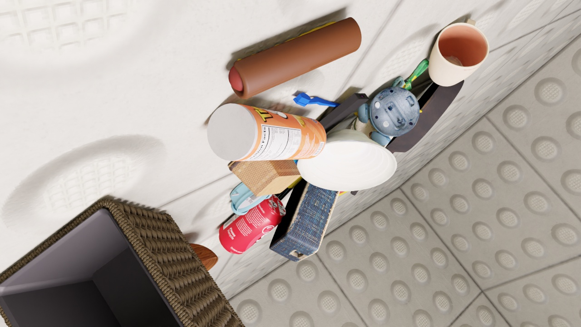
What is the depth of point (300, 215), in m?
0.836
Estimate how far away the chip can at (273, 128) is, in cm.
53.8
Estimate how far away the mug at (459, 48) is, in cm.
73.5
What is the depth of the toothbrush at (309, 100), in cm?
62.1
